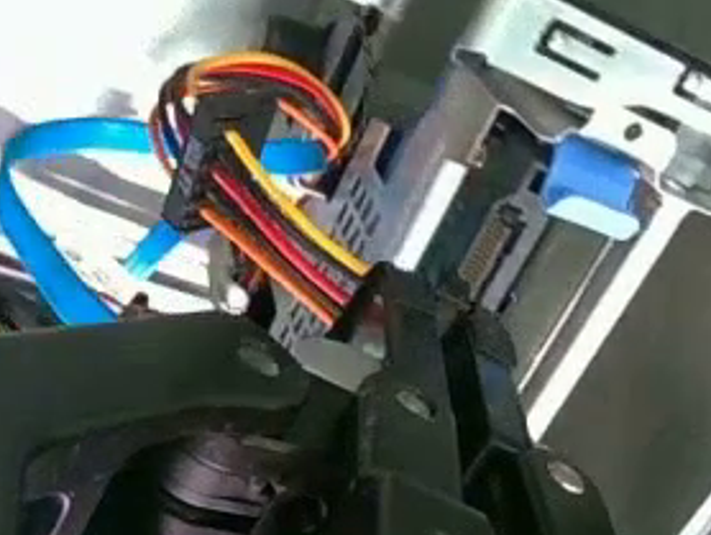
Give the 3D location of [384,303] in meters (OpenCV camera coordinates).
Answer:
(0.004, 0.005, 0.144)

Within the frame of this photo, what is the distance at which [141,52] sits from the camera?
0.31 m

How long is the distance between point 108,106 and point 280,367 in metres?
0.22

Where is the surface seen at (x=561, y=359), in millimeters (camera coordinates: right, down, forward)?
(40, 18, 195)

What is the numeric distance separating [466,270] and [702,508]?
0.07 metres

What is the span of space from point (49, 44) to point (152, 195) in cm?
5.4

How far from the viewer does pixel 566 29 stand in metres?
0.15

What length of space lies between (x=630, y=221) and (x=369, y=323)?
0.182 ft

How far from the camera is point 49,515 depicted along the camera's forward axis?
0.302 feet

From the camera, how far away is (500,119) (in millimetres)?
182

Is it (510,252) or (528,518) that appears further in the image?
(510,252)

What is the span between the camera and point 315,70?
0.917 ft

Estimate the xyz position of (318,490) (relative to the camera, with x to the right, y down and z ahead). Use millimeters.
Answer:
(-4, 25, 112)

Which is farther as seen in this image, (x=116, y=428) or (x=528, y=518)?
(x=528, y=518)

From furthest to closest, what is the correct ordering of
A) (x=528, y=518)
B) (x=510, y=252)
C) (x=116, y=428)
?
(x=510, y=252) > (x=528, y=518) > (x=116, y=428)

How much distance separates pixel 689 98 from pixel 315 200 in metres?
0.11

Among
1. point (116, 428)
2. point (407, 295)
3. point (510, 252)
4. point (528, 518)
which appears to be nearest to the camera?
point (116, 428)

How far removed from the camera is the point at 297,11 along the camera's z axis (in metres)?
0.31

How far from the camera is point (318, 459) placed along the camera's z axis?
0.11 meters

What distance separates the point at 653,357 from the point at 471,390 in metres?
0.14

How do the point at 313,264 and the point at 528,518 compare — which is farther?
the point at 313,264

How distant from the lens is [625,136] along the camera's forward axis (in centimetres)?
17.2

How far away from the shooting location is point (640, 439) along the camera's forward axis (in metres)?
0.25
